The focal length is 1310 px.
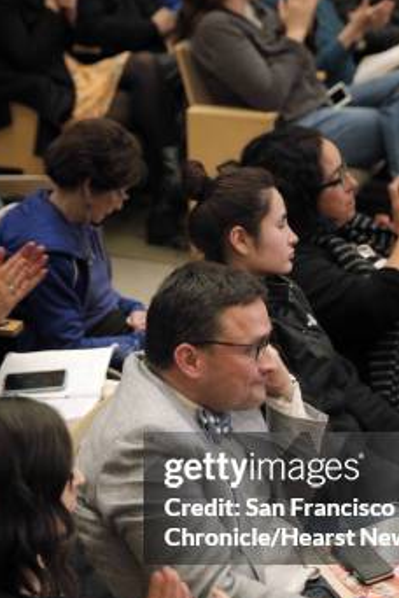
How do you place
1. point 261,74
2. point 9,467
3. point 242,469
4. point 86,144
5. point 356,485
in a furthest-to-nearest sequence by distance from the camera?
point 261,74, point 86,144, point 356,485, point 242,469, point 9,467

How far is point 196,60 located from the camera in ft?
15.2

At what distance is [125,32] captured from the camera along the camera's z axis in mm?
5240

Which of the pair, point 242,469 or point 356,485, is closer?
point 242,469

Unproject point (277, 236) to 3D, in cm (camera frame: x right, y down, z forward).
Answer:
(17, -13, 283)

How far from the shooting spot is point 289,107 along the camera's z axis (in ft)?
15.2

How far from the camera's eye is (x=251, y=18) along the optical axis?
475cm

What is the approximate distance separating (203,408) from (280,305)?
2.13 feet

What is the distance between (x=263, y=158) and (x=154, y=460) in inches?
52.3

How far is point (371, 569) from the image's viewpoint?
232cm

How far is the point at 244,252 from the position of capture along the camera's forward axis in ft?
9.26

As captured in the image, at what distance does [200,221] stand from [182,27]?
221cm

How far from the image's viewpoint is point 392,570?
233 centimetres

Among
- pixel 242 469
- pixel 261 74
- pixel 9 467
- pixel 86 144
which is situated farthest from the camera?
pixel 261 74

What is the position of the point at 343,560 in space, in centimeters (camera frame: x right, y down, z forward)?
(26, 47, 236)

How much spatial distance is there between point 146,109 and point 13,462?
3.50 metres

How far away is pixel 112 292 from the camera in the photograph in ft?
11.6

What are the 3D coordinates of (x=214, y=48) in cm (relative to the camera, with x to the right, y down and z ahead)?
(5, -87, 453)

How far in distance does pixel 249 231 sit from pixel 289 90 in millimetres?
1884

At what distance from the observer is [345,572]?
2.33 metres

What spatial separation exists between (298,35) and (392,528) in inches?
104

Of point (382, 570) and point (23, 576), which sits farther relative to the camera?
point (382, 570)

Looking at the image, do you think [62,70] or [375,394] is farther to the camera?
[62,70]
